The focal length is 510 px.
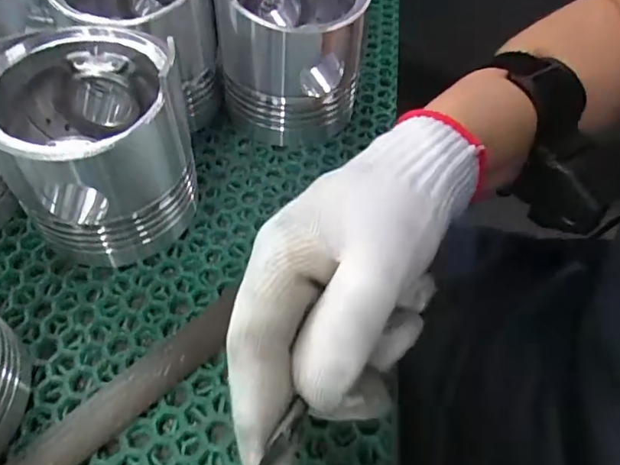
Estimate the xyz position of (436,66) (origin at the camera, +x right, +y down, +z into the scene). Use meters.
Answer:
(0.241, -0.316, 0.961)

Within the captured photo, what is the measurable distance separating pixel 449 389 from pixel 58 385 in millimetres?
251

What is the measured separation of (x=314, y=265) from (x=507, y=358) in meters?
0.242

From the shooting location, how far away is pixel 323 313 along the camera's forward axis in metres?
0.175

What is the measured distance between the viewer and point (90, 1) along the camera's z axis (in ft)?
0.933

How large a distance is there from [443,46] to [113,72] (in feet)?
2.555

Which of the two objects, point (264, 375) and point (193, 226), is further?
point (193, 226)

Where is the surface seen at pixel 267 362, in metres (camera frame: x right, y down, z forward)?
(-0.014, 0.041, 0.166)

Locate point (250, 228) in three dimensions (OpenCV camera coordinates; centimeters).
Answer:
(-3.2, -0.2, 27.8)

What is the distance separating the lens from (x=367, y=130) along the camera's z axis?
12.79 inches

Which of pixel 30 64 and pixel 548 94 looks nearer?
pixel 30 64

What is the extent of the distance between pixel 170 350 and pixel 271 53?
0.497ft

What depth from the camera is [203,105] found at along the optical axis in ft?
1.015

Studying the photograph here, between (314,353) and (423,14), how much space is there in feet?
2.331

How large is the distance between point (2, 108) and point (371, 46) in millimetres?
247

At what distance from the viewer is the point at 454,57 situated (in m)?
0.950

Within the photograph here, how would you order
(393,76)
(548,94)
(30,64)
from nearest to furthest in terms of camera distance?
(30,64) < (548,94) < (393,76)

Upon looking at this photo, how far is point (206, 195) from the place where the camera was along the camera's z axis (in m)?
0.290

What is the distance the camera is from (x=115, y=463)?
0.210 meters

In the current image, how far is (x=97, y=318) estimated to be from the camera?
9.51 inches

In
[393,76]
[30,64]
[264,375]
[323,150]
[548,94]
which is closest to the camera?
[264,375]

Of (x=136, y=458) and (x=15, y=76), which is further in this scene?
(x=15, y=76)

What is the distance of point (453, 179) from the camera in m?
0.214
